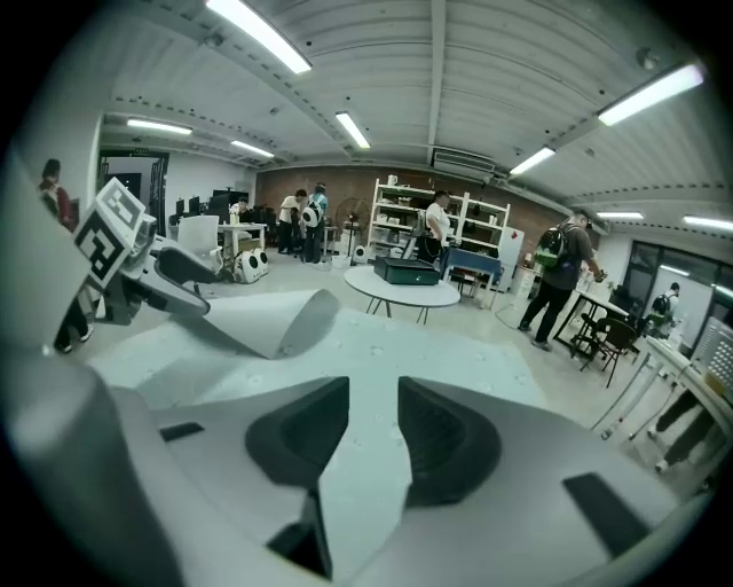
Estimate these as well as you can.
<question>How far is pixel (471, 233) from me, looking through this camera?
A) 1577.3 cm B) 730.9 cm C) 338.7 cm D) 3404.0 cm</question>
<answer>C</answer>
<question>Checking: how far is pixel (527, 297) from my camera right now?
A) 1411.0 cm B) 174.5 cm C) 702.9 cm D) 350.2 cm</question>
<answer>D</answer>
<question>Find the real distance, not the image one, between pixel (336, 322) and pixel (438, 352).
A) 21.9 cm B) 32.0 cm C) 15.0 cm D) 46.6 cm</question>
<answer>A</answer>
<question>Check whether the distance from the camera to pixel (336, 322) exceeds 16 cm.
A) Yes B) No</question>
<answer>A</answer>
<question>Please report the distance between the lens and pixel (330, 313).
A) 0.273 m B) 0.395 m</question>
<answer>B</answer>
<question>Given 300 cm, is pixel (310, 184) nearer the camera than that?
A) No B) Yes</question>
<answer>A</answer>
